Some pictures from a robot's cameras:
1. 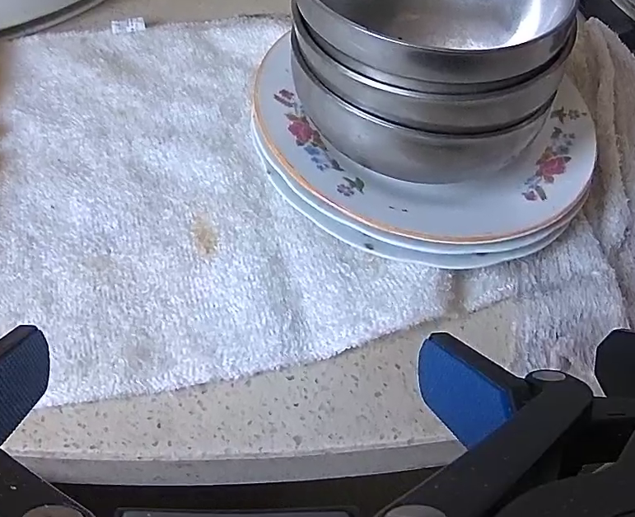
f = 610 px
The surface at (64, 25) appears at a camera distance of 37 cm.
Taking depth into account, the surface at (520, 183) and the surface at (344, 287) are 10 cm apart.
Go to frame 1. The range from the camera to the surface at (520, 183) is 28 cm.
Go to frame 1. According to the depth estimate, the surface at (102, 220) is 28 cm from the camera.
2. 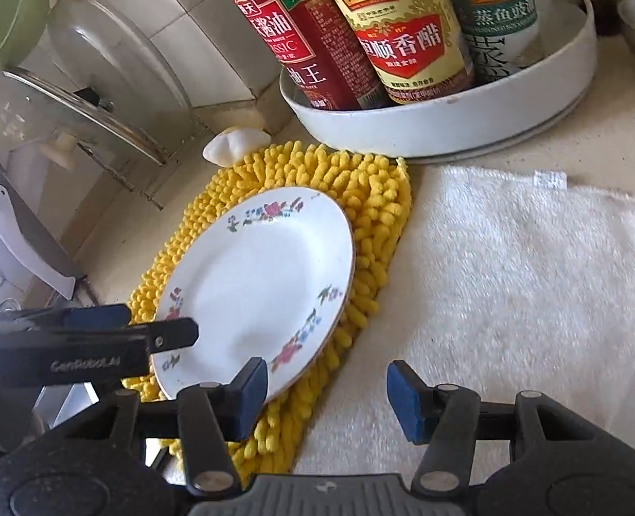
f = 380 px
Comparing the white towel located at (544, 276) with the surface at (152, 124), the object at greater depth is the surface at (152, 124).
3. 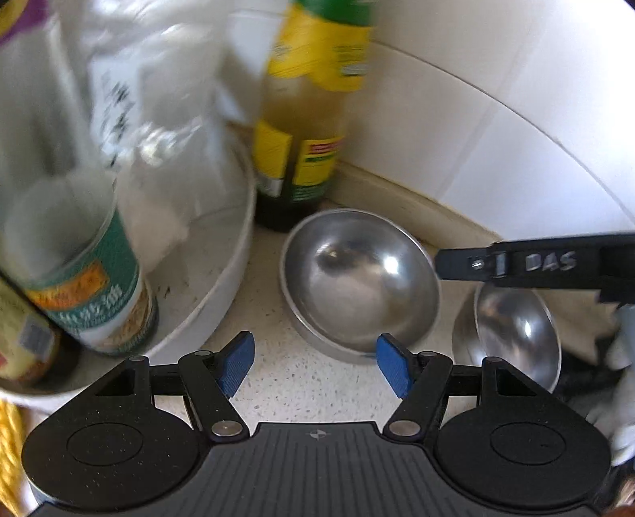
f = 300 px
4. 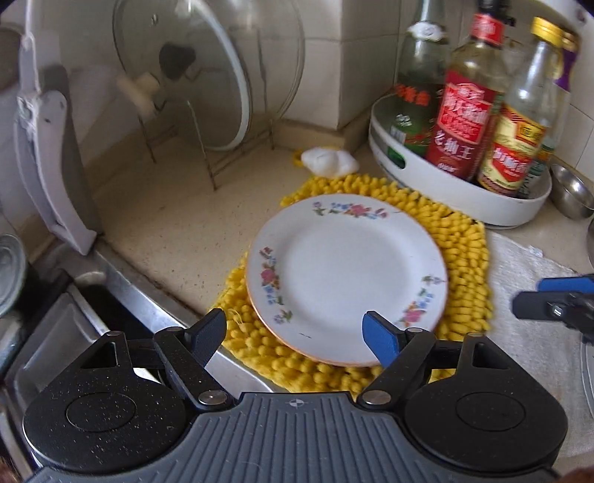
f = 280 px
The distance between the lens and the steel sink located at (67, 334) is 22 cm.
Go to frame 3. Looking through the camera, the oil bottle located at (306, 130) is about 18 cm away.
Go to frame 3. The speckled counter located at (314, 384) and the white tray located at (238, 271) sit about 9 cm from each other.
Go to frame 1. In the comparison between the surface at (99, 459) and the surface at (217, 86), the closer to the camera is the surface at (99, 459).
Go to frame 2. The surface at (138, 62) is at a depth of 33 cm.
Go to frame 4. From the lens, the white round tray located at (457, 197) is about 26 cm away.
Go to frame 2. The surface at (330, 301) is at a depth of 20 cm.
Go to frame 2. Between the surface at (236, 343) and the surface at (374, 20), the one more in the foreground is the surface at (374, 20).
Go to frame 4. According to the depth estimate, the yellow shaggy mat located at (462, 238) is 25 cm from the camera.
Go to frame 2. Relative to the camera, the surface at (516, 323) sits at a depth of 17 cm.
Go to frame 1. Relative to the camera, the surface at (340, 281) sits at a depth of 27 cm.
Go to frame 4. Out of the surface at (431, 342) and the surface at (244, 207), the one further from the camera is the surface at (244, 207).
